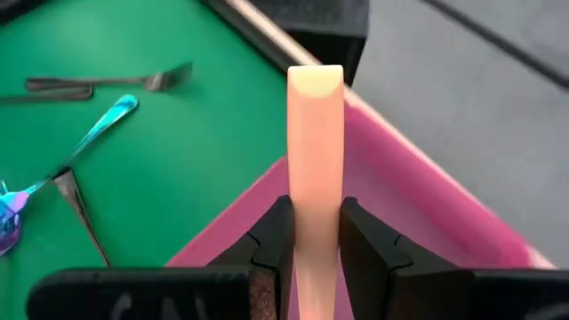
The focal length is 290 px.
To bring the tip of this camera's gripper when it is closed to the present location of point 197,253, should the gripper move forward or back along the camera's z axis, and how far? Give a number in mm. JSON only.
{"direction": "forward", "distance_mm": 126}

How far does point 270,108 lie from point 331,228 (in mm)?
240

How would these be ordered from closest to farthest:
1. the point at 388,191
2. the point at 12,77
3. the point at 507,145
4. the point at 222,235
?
1. the point at 222,235
2. the point at 388,191
3. the point at 12,77
4. the point at 507,145

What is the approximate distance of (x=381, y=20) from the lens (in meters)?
1.486

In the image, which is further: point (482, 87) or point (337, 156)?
point (482, 87)

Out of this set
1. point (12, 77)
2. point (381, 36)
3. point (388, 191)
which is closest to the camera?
point (388, 191)

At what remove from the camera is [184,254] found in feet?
0.727

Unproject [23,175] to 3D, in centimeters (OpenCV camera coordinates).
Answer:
(-27.8, 1.5, 29.9)

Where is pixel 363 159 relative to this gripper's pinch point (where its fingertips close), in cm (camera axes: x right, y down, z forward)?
(6.4, -2.0, 17.9)

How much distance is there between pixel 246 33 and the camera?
1.158 ft

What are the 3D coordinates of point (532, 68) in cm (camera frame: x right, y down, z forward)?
(116.5, -44.3, 135.7)

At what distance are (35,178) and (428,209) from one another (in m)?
0.397

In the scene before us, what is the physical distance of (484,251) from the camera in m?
0.235

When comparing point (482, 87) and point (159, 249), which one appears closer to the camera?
point (159, 249)

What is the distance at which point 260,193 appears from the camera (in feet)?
0.830

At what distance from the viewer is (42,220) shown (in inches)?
11.12

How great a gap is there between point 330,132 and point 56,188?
324 mm

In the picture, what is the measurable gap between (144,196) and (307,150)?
0.249 metres

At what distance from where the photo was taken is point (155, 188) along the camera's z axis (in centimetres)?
29.4

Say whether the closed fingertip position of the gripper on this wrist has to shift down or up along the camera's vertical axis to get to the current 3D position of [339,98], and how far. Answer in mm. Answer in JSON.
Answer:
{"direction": "up", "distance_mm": 40}

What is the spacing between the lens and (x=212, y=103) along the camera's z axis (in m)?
0.330

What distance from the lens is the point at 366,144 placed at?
0.267 metres

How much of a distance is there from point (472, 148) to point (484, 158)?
64 millimetres

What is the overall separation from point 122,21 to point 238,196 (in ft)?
0.959

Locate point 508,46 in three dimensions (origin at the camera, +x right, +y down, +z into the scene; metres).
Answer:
(1.085, -0.565, 1.407)

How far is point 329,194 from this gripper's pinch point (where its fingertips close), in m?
0.011

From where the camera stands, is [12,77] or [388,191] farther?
[12,77]
